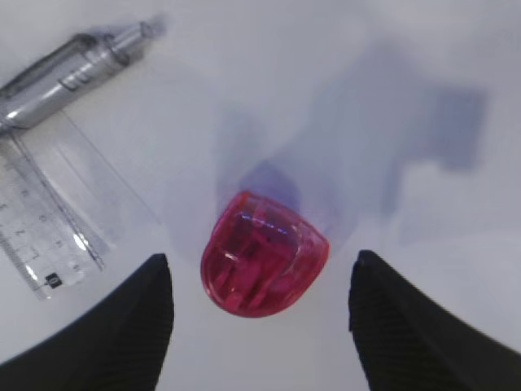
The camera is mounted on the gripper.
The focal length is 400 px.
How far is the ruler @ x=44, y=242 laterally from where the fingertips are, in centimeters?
About 7.2 centimeters to the left.
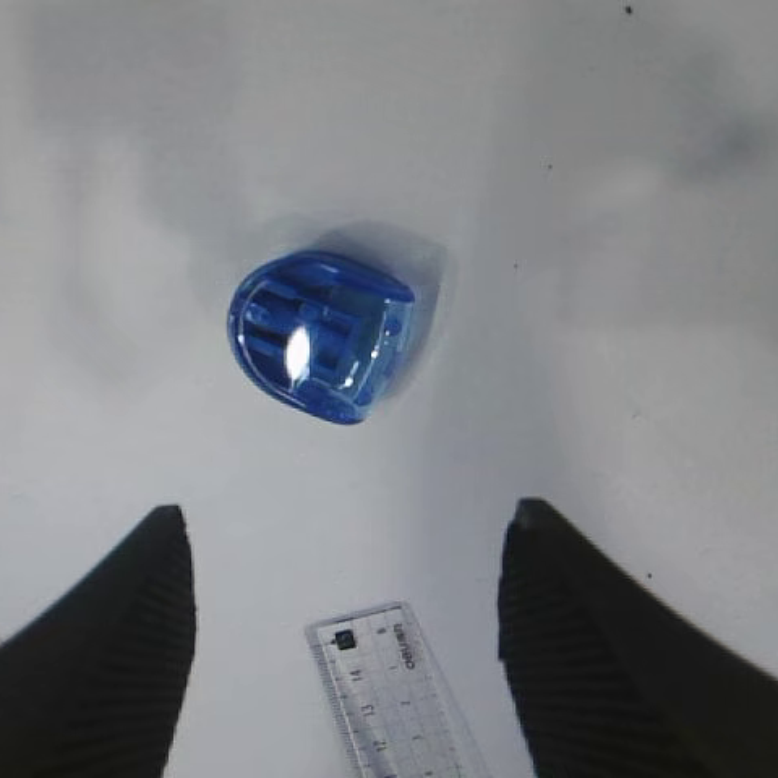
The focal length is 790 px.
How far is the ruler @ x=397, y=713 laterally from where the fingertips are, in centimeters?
About 1.6 centimeters to the right.
